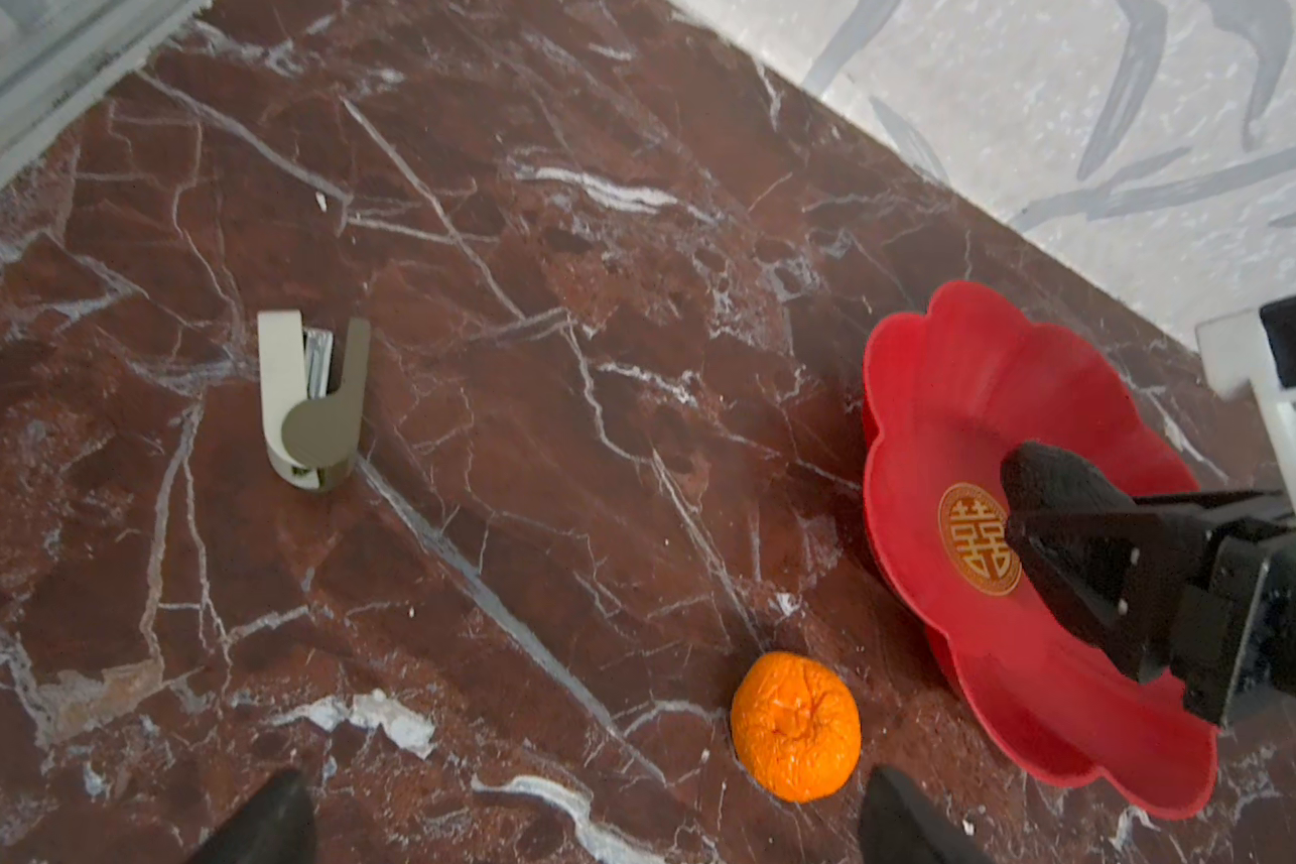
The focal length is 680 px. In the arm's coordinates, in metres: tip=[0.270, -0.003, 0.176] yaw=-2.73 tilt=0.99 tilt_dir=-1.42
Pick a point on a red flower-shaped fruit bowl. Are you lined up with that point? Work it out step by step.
Red flower-shaped fruit bowl: pixel (982, 383)
Where the gripper would land if it went straight down: (393, 804)
Offset right in the image ≈ 0.318 m
Offset up in the image ≈ 0.208 m
Image right, in the arm's axes = (cos(yaw), sin(yaw)) = (cos(-2.73), sin(-2.73)) = (-0.916, -0.400)
Image up, in the arm's axes = (-sin(yaw), cos(yaw)) = (0.400, -0.916)
Move = offset right · image right + offset up · image up = 0.318 · (-0.916, -0.400) + 0.208 · (0.400, -0.916) = (-0.208, -0.318) m
New position = tip + move = (0.270, -0.003) + (-0.208, -0.318) = (0.062, -0.321) m
Length of the move = √((-0.208)² + (-0.318)²) = 0.380 m
Lined up (within 0.02 m)? 0.380 ≥ 0.02, so no
